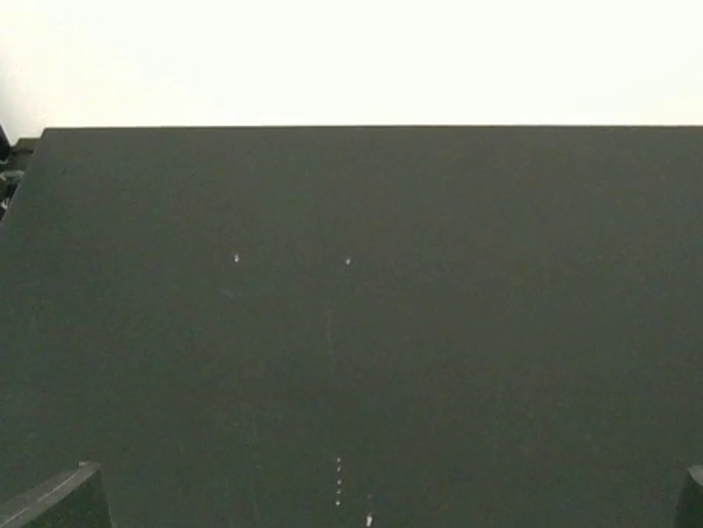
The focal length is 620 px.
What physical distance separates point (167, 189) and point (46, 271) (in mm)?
119

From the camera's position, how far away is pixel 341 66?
0.571 metres

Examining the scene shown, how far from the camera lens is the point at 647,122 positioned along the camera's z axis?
0.625 meters

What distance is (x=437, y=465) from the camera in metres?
0.362

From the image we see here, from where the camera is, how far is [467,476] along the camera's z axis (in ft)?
1.172

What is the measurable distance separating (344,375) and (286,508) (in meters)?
0.095

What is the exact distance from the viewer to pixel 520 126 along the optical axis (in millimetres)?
617

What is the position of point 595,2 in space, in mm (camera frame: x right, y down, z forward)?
(214, -229, 538)

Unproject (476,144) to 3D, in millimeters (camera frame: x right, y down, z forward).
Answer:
(121, -114, 593)

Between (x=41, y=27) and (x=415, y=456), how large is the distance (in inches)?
18.23

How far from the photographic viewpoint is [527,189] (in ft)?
1.792

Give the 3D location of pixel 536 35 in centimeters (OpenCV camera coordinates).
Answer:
(16.7, -20.6, 55.6)

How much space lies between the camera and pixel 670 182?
56.0 centimetres

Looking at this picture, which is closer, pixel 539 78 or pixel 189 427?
pixel 189 427

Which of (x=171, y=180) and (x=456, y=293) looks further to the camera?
(x=171, y=180)

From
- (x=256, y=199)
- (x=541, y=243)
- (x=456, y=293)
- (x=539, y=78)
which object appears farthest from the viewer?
(x=539, y=78)

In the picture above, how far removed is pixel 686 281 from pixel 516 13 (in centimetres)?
27.1

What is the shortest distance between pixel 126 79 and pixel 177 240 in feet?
0.583

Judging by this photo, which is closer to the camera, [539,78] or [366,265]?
[366,265]

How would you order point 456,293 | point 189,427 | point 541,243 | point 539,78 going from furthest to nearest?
1. point 539,78
2. point 541,243
3. point 456,293
4. point 189,427

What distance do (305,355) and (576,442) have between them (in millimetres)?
184

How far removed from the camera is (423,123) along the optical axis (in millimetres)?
616

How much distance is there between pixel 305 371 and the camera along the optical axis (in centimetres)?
40.9
